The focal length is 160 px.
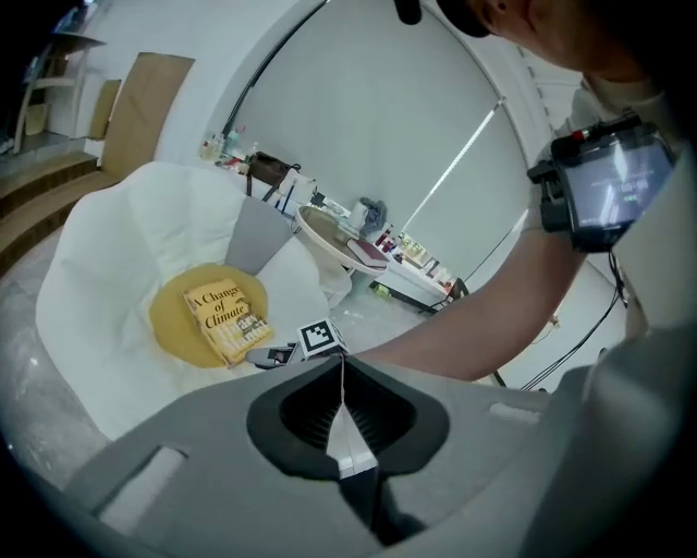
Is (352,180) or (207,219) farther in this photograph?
(352,180)

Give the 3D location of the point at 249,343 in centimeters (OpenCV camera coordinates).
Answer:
(-25.8, 17.5, 38.0)

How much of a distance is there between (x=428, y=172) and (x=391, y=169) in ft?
1.254

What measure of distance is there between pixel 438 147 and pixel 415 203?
22.55 inches

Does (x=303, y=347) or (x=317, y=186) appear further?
(x=317, y=186)

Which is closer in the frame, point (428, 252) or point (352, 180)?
point (352, 180)

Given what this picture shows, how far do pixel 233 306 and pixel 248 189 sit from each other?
87.5 cm

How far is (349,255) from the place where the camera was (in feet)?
2.294

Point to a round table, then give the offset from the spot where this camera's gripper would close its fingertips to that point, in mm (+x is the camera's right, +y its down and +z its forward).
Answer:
(350, 245), offset (4, -207, 666)

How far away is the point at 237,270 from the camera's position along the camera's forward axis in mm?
564

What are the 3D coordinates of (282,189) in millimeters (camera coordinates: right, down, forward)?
(-438, -599, 987)

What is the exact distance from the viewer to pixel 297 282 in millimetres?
632

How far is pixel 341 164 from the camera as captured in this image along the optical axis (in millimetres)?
1150

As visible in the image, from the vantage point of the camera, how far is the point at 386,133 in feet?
3.439

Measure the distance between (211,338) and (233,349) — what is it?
0.061 meters

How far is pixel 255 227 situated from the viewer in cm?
61.8

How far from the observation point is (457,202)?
58.79 inches

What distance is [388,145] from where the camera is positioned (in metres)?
1.109

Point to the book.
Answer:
[225,320]
